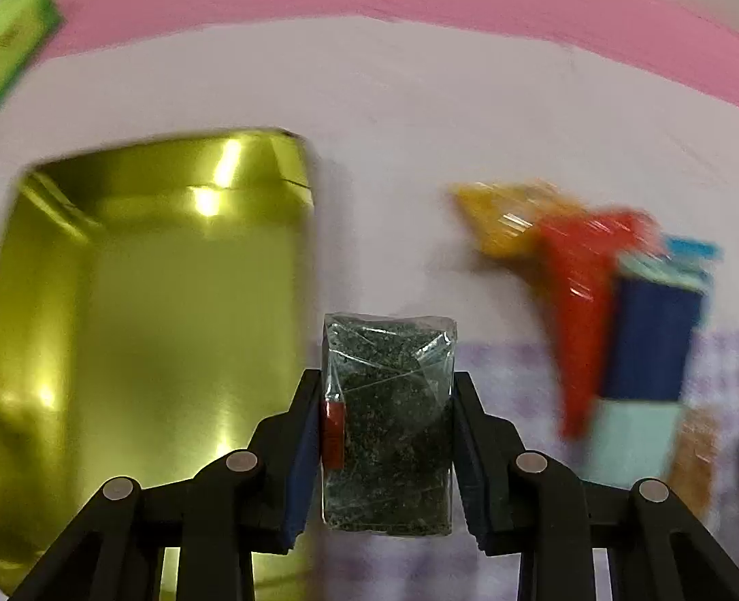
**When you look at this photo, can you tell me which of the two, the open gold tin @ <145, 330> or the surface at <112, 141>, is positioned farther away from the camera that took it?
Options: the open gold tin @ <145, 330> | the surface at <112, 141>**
the surface at <112, 141>

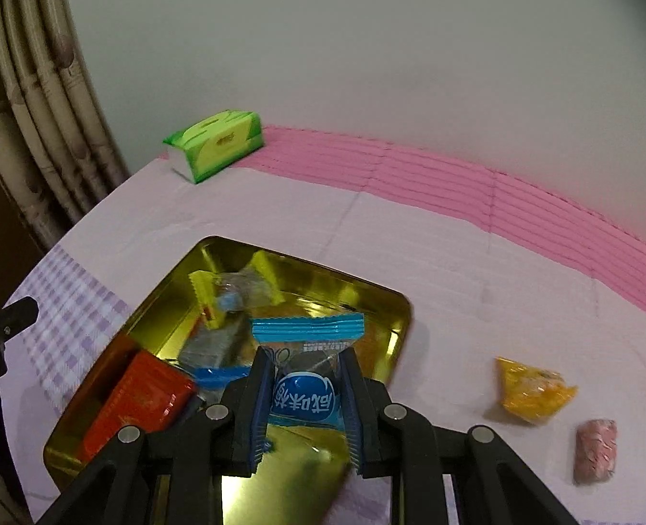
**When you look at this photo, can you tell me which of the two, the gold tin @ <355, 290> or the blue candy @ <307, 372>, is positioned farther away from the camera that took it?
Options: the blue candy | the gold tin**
the gold tin

